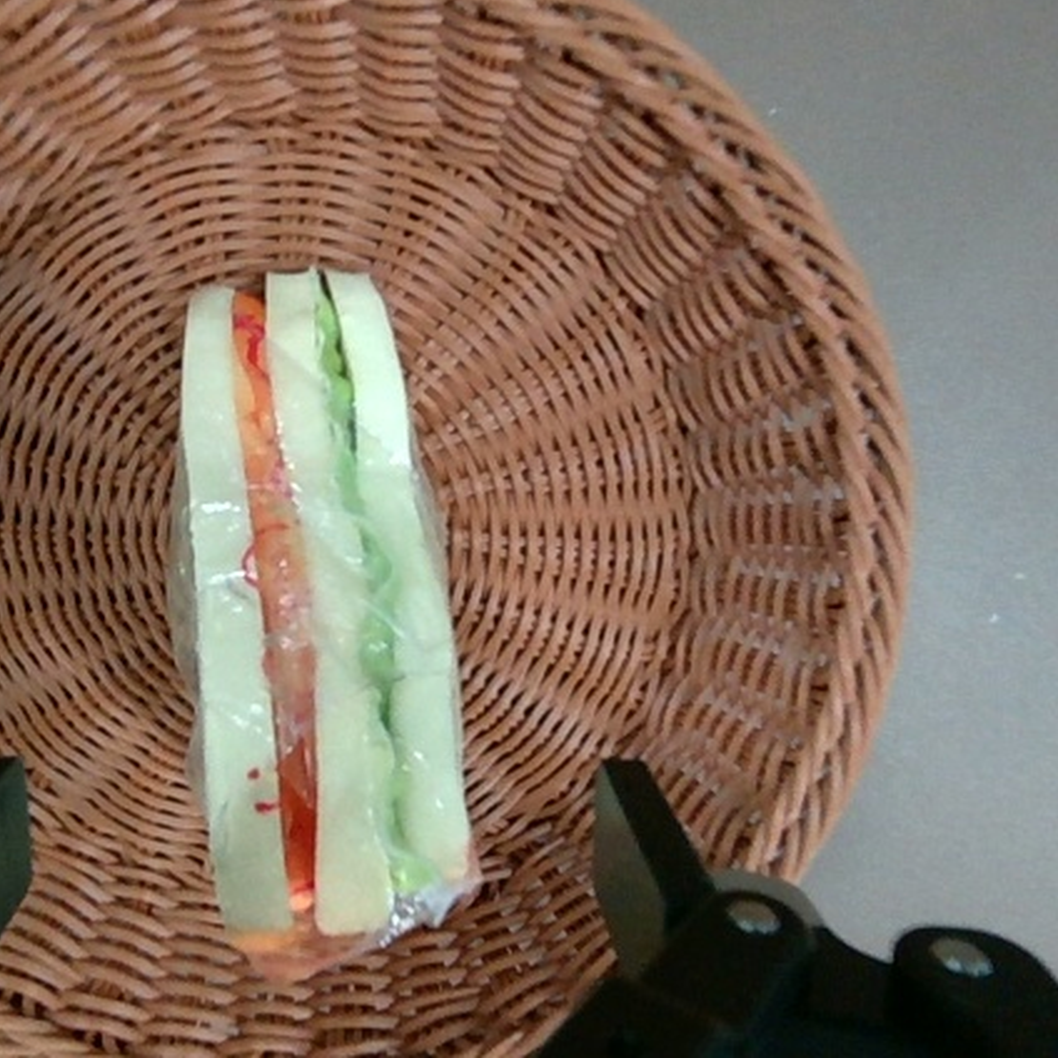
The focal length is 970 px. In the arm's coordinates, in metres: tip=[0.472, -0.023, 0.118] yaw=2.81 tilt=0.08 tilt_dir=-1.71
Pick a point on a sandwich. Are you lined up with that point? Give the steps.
Sandwich: pixel (313, 640)
Spot straight below the gripper: (320, 779)
Error right in the picture ≈ -0.002 m
Error up in the picture ≈ 0.019 m
Picture right, in the arm's axes = (cos(yaw), sin(yaw)) = (cos(2.81), sin(2.81)) = (-0.946, 0.326)
Picture up, in the arm's axes = (-sin(yaw), cos(yaw)) = (-0.326, -0.946)
Move = error right × picture right + error up × picture up = -0.002 × (-0.946, 0.326) + 0.019 × (-0.326, -0.946) = (-0.004, -0.019) m
Target = tip + move = (0.472, -0.023) + (-0.004, -0.019) = (0.468, -0.042) m
Length of the move = √((-0.004)² + (-0.019)²) = 0.019 m
Lined up (within 0.02 m)? 0.019 < 0.02, so yes
